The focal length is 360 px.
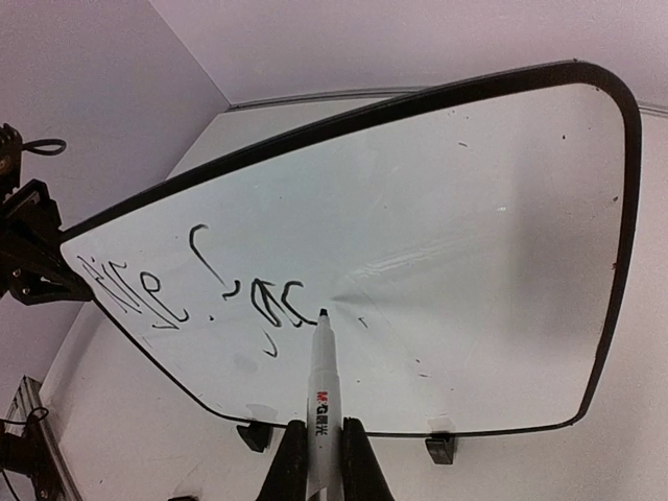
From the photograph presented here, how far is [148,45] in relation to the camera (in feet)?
1.930

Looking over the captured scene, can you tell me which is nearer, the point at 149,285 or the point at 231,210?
the point at 231,210

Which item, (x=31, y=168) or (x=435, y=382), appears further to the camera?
(x=31, y=168)

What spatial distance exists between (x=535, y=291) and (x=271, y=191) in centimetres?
10.6

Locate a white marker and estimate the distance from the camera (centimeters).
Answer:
[321,401], 9.9 centimeters

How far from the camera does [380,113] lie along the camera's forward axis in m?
0.097

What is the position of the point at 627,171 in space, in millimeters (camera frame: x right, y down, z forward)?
(94, -25, 83)

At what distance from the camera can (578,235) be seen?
103 millimetres

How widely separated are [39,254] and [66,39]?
1.782 ft

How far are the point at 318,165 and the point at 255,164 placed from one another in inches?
0.88

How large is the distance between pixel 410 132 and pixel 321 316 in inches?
3.12

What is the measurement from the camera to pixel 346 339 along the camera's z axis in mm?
168

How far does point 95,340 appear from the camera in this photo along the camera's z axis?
498 mm

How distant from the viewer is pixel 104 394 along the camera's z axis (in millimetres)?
420

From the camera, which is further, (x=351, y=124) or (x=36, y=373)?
(x=36, y=373)

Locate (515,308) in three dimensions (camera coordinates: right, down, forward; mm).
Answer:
(76, 23, 130)

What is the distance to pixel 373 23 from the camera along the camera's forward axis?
0.432 metres

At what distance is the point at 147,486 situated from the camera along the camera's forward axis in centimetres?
30.8
